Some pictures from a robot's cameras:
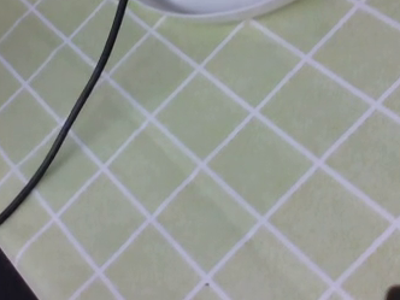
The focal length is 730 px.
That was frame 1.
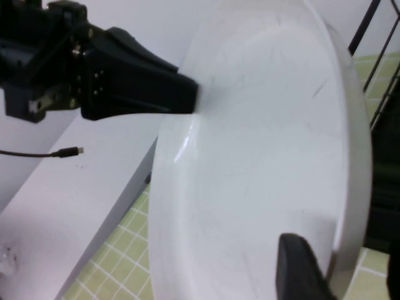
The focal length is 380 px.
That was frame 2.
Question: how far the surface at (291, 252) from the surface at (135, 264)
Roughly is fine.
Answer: 0.56m

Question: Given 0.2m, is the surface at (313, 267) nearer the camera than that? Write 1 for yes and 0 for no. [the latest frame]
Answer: 1

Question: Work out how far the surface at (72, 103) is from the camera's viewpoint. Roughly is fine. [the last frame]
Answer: 0.25m

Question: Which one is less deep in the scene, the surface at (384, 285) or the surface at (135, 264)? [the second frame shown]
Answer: the surface at (384, 285)

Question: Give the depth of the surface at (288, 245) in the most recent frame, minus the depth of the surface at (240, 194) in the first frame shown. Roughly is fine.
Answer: -0.27m

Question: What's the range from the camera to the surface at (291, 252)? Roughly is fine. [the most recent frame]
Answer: 0.10m

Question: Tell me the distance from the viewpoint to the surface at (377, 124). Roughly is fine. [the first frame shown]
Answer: 0.37m

